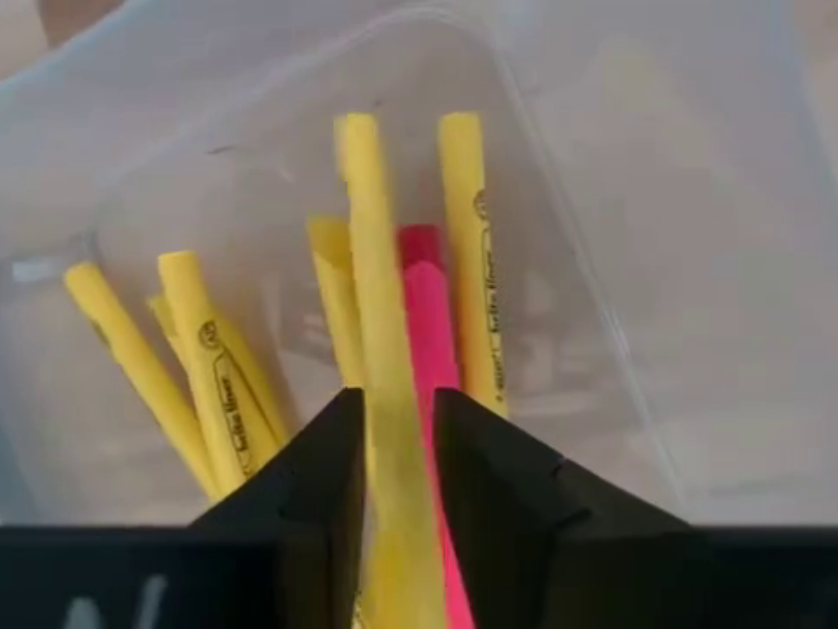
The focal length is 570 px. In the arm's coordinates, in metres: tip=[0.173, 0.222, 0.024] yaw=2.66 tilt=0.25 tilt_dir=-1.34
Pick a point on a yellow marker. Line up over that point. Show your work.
Yellow marker: at (461, 133)
Going straight down, the gripper lands at: (404, 418)
Offset right in the picture ≈ 0.010 m
Offset up in the picture ≈ 0.056 m
Picture right, in the arm's axes = (cos(yaw), sin(yaw)) = (cos(2.66), sin(2.66)) = (-0.886, 0.463)
Picture up, in the arm's axes = (-sin(yaw), cos(yaw)) = (-0.463, -0.886)
Move = offset right · picture right + offset up · picture up = 0.010 · (-0.886, 0.463) + 0.056 · (-0.463, -0.886) = (-0.035, -0.045) m
Goal = tip + move = (0.173, 0.222) + (-0.035, -0.045) = (0.138, 0.177) m
Distance to move = √((-0.035)² + (-0.045)²) = 0.057 m
Lined up before moving (within 0.02 m)? 0.057 ≥ 0.02, so no
